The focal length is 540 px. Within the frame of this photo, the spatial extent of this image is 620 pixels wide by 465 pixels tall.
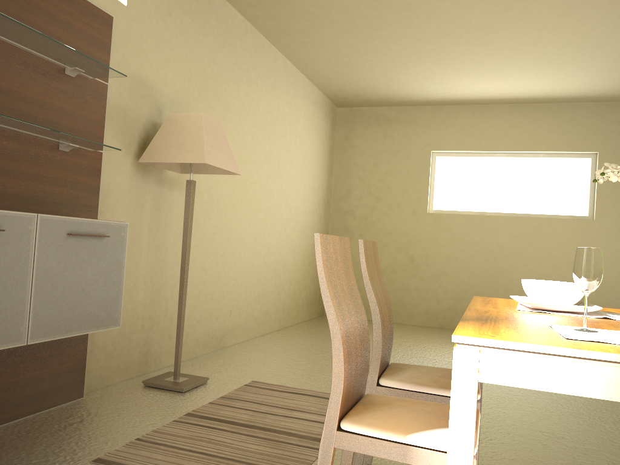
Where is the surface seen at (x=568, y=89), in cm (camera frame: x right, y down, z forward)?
(300, -166, 625)

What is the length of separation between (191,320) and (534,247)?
4574mm

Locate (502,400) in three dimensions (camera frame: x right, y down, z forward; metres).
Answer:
(1.33, 1.16, 3.72)

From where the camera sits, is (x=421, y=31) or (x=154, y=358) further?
(x=421, y=31)

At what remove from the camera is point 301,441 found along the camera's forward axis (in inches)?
105

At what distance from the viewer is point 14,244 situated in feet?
7.28

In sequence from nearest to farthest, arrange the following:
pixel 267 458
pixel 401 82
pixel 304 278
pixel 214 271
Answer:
pixel 267 458, pixel 214 271, pixel 401 82, pixel 304 278

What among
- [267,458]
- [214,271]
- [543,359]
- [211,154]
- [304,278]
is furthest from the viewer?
[304,278]

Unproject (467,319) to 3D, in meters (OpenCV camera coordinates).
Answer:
(0.46, 0.26, 1.59)

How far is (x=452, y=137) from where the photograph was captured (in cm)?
720

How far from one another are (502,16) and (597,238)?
3402 mm

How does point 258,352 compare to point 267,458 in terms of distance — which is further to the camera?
point 258,352

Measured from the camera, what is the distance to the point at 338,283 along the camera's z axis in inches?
68.1

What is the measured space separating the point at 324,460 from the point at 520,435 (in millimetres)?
1870

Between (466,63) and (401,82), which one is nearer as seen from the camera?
(466,63)

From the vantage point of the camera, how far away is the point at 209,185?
4.44 metres

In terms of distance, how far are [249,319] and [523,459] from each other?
3.16 metres

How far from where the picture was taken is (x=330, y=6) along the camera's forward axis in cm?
451

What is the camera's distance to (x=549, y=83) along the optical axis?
240 inches

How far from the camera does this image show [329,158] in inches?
295

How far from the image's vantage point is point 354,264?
7.56m

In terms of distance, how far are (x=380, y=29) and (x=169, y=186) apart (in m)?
2.47

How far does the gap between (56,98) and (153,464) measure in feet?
6.21
